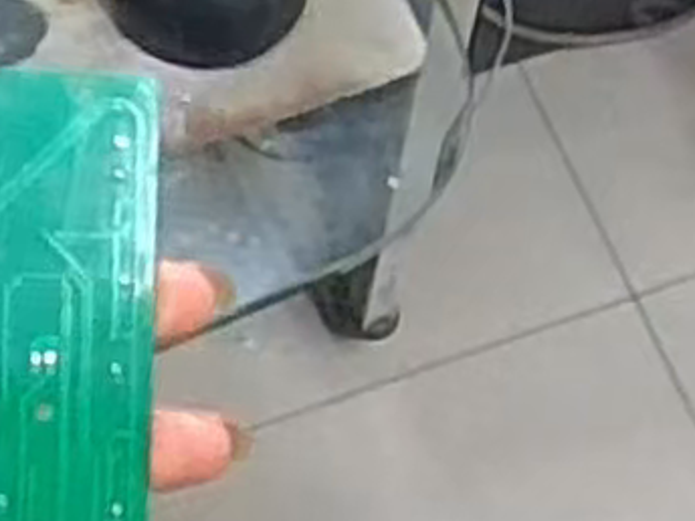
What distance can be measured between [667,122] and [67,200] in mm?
1116

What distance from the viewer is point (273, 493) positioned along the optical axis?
1.11 m

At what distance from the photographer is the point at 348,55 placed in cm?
49.6

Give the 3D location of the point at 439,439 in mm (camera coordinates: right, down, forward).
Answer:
(69, 136, 1201)

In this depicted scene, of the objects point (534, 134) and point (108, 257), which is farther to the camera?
point (534, 134)

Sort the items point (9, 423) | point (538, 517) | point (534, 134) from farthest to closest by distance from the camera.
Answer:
point (534, 134), point (538, 517), point (9, 423)

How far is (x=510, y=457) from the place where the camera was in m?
1.20

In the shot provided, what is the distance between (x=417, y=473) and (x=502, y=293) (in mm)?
200

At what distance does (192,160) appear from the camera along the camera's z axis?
47.7 centimetres

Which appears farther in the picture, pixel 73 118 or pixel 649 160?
pixel 649 160

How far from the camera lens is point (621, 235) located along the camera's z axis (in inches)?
51.29

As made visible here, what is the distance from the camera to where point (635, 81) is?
1.36m

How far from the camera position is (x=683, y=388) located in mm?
1258

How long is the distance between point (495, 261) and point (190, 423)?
1007 millimetres

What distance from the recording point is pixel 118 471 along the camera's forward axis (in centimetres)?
29.5

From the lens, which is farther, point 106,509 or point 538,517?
point 538,517

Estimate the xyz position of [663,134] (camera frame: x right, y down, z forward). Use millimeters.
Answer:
(268, -108, 1348)

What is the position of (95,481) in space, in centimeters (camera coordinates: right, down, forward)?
(-4.8, 4.2, 29.3)

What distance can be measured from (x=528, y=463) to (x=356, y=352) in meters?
0.15

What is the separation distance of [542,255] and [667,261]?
0.331 feet

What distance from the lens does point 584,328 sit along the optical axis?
4.144 feet

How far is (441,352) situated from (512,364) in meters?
0.06

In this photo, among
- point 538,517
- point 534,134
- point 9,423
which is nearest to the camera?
point 9,423
